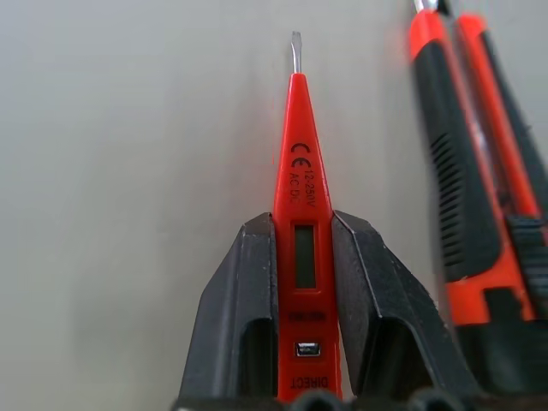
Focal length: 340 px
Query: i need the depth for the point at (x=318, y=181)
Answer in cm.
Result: 9.4 cm
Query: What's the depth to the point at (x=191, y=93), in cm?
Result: 11.2 cm
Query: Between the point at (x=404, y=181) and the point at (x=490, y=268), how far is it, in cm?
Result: 3.7 cm
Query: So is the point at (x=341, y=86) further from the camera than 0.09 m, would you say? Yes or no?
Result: Yes
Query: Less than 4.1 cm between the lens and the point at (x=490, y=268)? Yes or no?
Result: No
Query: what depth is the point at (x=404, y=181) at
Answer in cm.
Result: 11.3 cm
